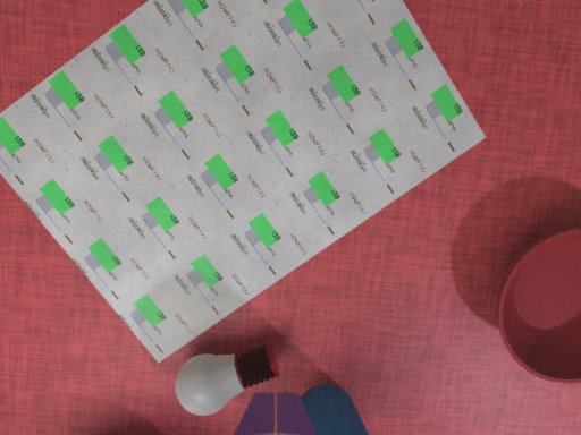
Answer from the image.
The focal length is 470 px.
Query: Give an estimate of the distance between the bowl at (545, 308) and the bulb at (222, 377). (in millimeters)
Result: Roughly 249 mm in a straight line.
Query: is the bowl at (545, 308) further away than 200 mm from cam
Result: yep
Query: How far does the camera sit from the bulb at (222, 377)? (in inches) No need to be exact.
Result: Approximately 13 in.
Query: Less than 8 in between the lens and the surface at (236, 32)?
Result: nope
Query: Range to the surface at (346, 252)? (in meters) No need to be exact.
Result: That's 0.35 m.
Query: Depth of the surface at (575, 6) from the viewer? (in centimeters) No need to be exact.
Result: Looks like 32 cm.
